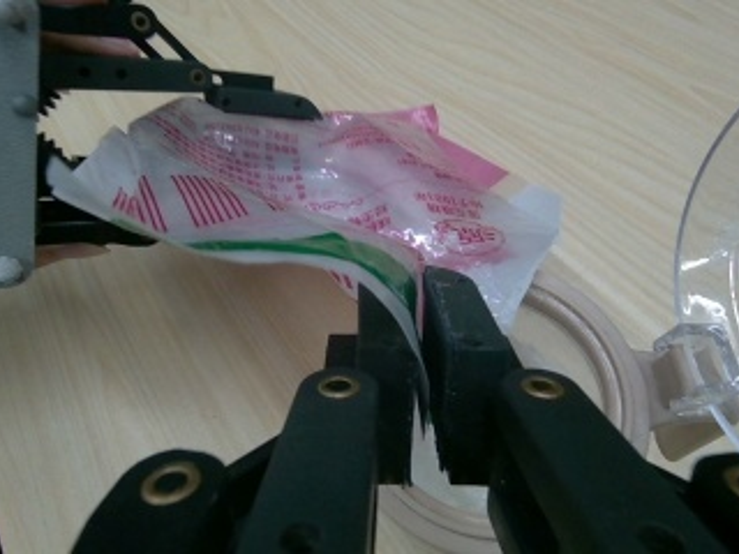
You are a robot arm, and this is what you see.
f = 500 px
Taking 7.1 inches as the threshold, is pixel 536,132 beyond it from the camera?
Yes
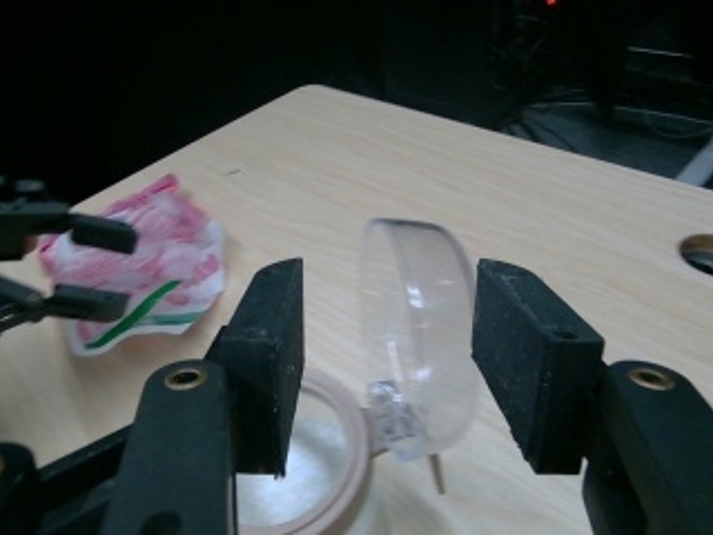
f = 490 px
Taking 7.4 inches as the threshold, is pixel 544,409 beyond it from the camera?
No
